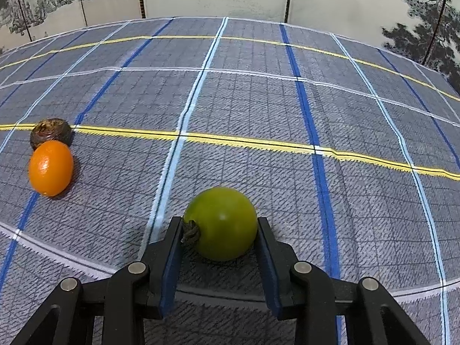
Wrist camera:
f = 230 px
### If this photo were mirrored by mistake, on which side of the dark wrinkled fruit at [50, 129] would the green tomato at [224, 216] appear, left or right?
Left.

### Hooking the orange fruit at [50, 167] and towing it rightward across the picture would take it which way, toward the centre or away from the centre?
Toward the centre.

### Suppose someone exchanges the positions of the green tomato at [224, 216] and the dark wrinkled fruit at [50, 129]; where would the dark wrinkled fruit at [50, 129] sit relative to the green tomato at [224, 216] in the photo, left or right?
Right.

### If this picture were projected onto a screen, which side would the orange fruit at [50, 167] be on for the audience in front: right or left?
Left.

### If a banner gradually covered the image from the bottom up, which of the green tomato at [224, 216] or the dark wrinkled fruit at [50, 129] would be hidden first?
The green tomato.

